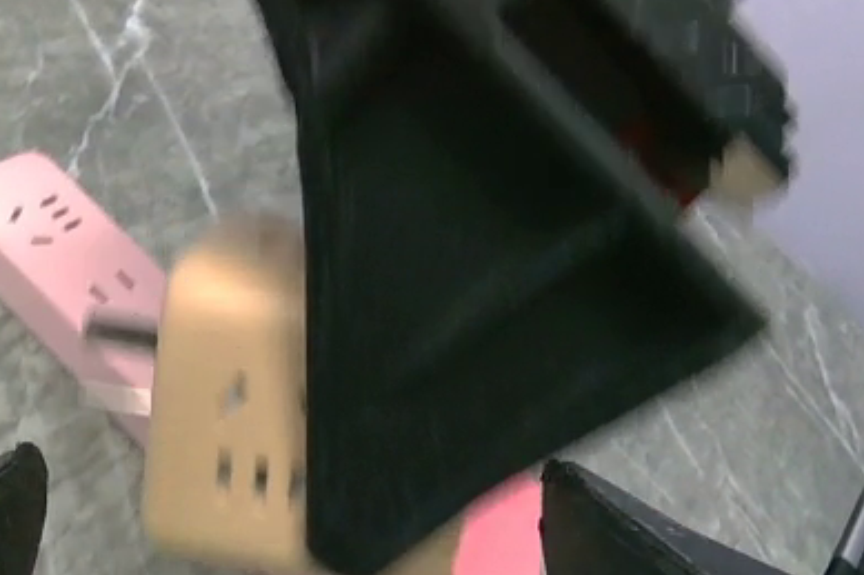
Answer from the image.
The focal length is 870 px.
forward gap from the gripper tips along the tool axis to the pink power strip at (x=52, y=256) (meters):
0.14
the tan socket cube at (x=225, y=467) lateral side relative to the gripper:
left
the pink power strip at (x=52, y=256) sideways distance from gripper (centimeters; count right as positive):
-9
